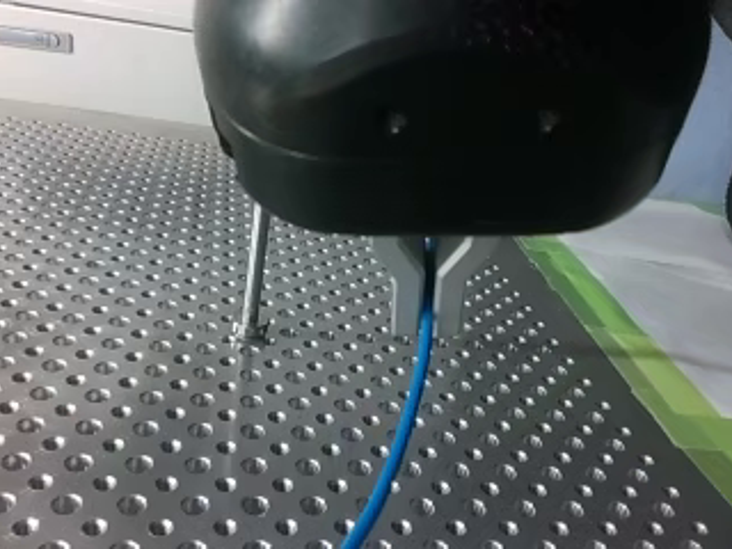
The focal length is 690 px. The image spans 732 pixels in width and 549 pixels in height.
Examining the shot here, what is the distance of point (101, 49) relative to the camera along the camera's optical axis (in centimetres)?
105.9

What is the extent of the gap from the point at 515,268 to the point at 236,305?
211 millimetres

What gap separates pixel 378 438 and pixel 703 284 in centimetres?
39.6

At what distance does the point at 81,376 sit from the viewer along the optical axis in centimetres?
28.7

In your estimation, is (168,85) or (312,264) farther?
(168,85)

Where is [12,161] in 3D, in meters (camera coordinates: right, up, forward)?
(-0.253, 0.081, 0.505)

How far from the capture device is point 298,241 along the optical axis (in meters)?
0.460

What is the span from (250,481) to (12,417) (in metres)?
0.092

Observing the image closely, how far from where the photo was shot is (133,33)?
1.060 m

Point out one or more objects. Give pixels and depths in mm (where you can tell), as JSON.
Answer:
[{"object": "post", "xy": [255, 275], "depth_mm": 327}, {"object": "blue cable", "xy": [399, 435]}]

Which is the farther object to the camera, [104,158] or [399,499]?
[104,158]

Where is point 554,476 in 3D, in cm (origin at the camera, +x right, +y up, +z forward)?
(7.8, -8.3, 28.3)

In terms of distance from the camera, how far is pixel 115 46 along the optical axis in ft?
3.483

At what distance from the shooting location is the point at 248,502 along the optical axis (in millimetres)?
239

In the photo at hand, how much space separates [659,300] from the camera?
0.495 m

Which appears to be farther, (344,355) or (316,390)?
(344,355)

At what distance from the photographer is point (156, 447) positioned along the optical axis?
25.5 centimetres

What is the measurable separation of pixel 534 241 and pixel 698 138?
53.8 cm
